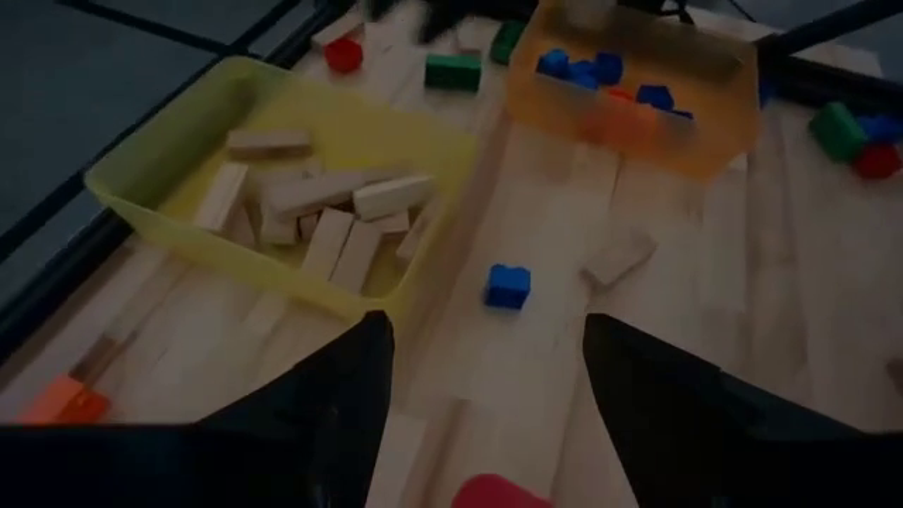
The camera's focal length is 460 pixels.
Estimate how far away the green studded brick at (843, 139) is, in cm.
54.2
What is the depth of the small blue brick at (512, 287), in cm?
36.4
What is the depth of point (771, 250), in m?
0.44
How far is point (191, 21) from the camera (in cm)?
199.6
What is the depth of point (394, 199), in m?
0.40
